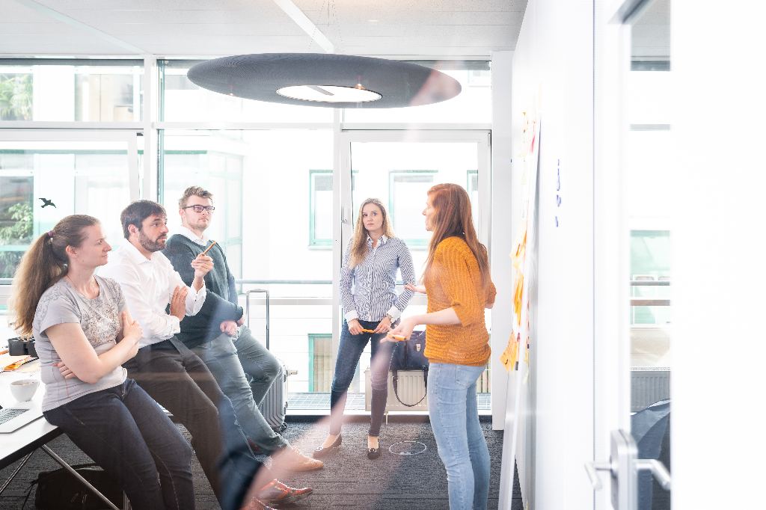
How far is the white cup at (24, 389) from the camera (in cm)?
249.0
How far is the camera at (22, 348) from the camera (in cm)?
304.5
